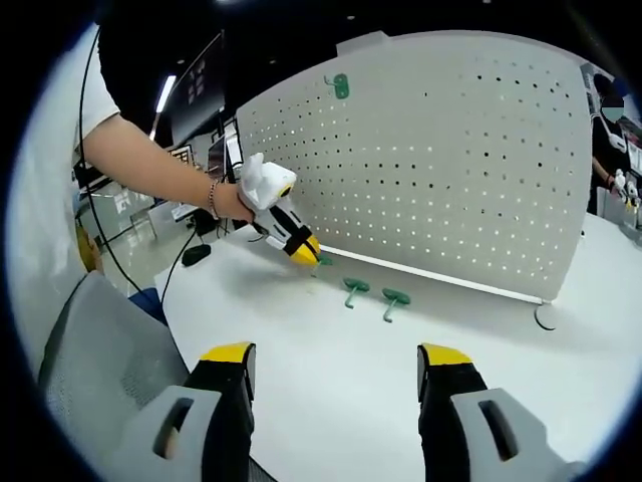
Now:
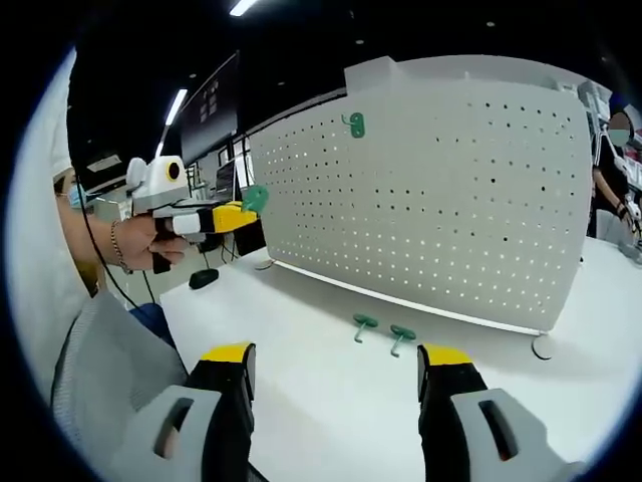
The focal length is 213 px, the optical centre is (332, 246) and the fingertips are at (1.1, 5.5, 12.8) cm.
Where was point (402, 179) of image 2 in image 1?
[392, 152]
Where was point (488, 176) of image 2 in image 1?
[480, 149]
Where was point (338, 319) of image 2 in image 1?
[329, 285]
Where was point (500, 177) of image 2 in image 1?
[493, 151]
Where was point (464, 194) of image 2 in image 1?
[456, 167]
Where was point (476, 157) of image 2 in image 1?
[469, 127]
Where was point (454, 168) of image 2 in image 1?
[446, 137]
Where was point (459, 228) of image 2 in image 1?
[451, 201]
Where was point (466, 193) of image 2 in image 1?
[458, 166]
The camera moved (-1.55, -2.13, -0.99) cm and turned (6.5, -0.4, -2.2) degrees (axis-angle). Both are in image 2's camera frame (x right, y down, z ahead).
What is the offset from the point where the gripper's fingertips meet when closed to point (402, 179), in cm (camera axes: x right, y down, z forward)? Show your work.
In image 1: (392, 152)
Lens distortion: too large to triangulate
Estimated depth ~ 29.7 cm
Right of the camera ~ 10.6 cm
Down from the camera ~ -10.2 cm
From the fingertips = (right, down, depth) - fingertips = (10.6, -10.2, 29.7) - (1.1, 5.5, 12.8) = (9.5, -15.7, 16.9) cm
If I closed now, would that point be between the fingertips? no
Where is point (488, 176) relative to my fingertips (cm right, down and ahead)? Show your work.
In image 1: (480, 149)
Lens distortion: too large to triangulate
Estimated depth ~ 21.3 cm
Right of the camera ~ 20.4 cm
Down from the camera ~ -9.3 cm
From the fingertips = (right, down, depth) - fingertips = (20.4, -9.3, 21.3) - (1.1, 5.5, 12.8) = (19.3, -14.8, 8.5) cm
If I closed now, would that point be between the fingertips? no
